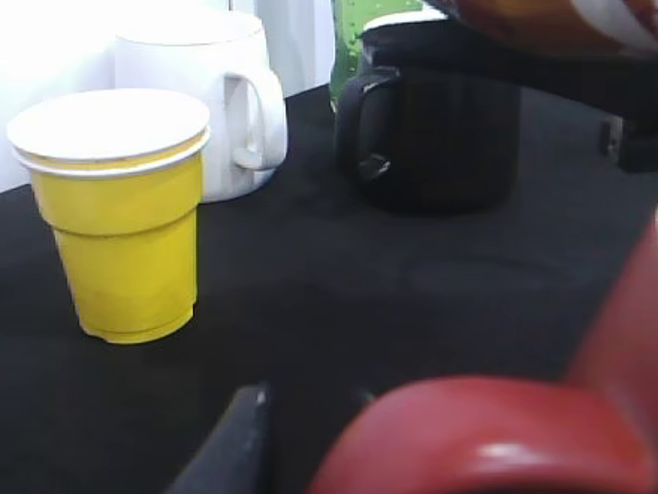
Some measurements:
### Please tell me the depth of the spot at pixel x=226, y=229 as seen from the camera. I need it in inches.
Somewhere near 14.6 inches.

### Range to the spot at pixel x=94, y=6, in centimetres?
It's roughly 42.8 centimetres from the lens.

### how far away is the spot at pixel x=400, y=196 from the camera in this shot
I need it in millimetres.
It's 385 millimetres away.

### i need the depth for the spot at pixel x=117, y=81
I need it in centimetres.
40.2 centimetres from the camera.

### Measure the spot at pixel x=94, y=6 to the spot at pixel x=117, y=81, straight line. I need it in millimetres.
Somewhere around 59 millimetres.

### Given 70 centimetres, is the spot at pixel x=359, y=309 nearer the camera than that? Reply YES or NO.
YES

